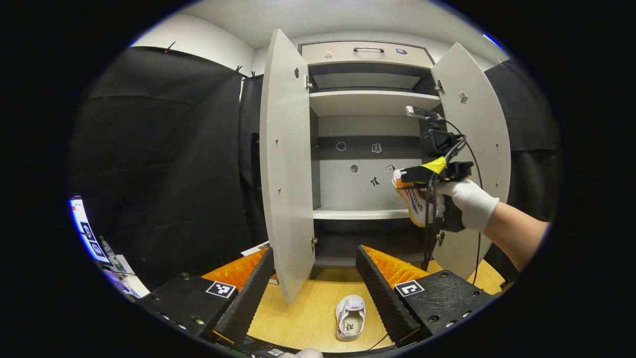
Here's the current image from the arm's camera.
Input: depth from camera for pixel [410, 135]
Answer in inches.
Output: 24.8 in.
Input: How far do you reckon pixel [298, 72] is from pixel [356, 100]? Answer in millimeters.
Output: 226 mm.
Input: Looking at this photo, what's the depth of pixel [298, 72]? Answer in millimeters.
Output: 344 mm.
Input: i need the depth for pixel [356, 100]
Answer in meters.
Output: 0.483 m.
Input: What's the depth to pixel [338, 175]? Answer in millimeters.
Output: 715 mm.
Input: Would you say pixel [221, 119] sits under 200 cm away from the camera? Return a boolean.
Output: True
